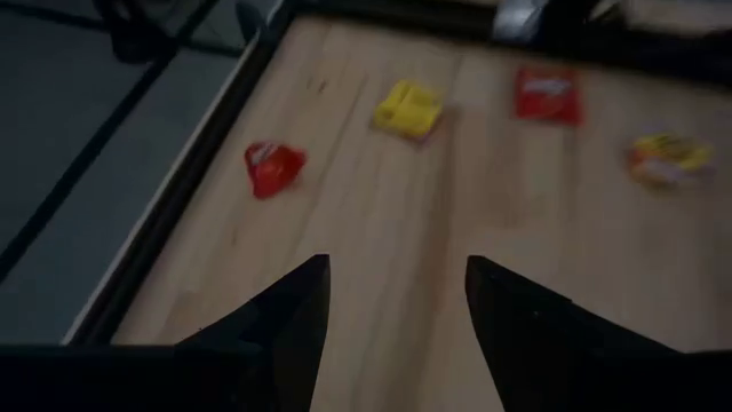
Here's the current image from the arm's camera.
Is the yellow packet at x=408, y=109 right of the gripper or left of it?

Right

Is the yellow packet at x=408, y=109 higher or lower than the gripper's aim point in the wrist camera, and by what distance?

1.7 centimetres up

The gripper must shift which way to line up with the red packet at x=272, y=166, left or right?

Left

Report the distance the red packet at x=272, y=166 lies ahead of the fingertips along the gripper's heading.

~28.9 centimetres

How far is the yellow packet at x=408, y=109 beyond where the jaws currently end, along the gripper axis?

~35.8 centimetres

